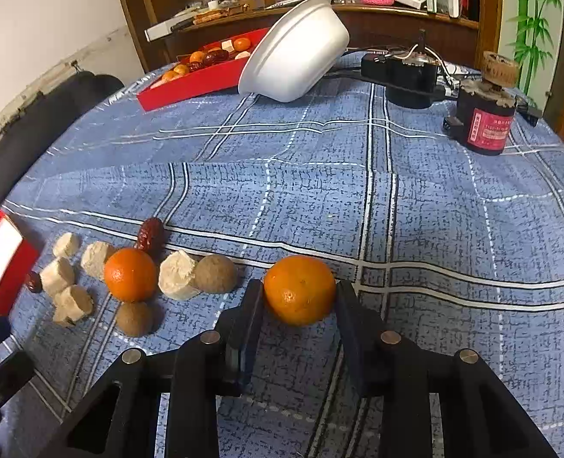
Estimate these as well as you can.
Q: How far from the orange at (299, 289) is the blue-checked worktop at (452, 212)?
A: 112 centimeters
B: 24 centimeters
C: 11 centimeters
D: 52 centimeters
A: C
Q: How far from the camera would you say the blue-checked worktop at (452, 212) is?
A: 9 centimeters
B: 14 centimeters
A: B
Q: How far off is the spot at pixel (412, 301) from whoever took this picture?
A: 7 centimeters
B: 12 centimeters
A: B
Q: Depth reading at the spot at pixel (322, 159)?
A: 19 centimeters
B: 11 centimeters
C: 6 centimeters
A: A
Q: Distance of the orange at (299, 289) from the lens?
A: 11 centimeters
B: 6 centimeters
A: A
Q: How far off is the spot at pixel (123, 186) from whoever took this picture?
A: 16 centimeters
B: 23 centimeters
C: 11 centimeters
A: B
